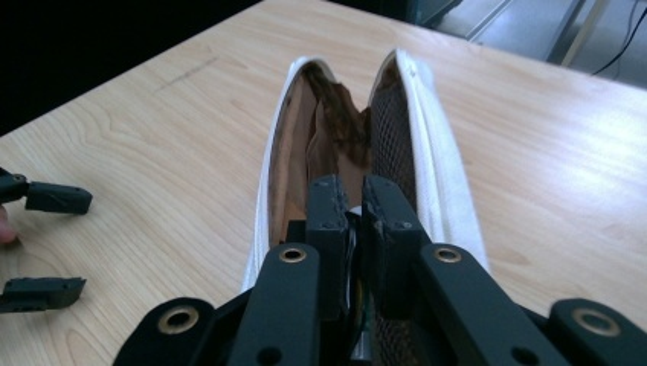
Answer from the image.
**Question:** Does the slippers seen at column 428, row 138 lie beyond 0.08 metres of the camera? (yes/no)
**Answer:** Yes

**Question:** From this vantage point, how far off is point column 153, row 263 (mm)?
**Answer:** 240 millimetres

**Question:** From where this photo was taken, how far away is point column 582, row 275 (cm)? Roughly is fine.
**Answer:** 21 centimetres

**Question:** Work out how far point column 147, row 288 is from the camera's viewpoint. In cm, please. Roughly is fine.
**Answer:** 23 centimetres

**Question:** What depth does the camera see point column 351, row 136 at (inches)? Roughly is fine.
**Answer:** 11 inches

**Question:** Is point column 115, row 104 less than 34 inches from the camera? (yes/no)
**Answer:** Yes

